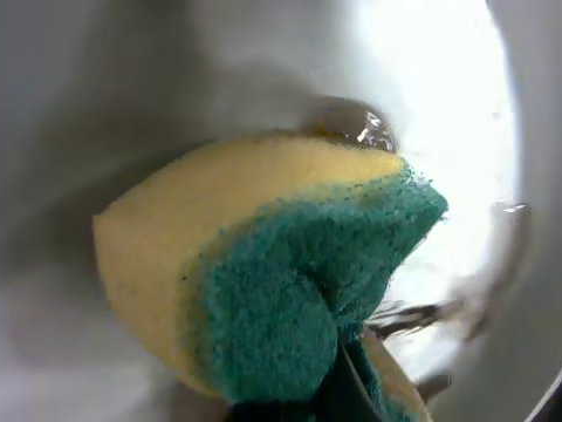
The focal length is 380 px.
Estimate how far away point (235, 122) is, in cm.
8.1
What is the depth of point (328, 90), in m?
0.086
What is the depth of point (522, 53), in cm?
10.4
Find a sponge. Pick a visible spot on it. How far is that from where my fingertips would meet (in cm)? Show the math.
Where the fingertips would meet: pixel (304, 346), depth ≈ 9.5 cm
Sponge: pixel (255, 242), depth ≈ 5.9 cm
Ahead = object depth − fingertip depth = 5.9 − 9.5 = -3.6 cm
Right of the fingertips ≈ -0.7 cm
Down from the fingertips ≈ -2.9 cm
Total distance = √(ahead² + right² + down²) = √((-3.6)² + (-0.7)² + (-2.9)²) = 4.7 cm
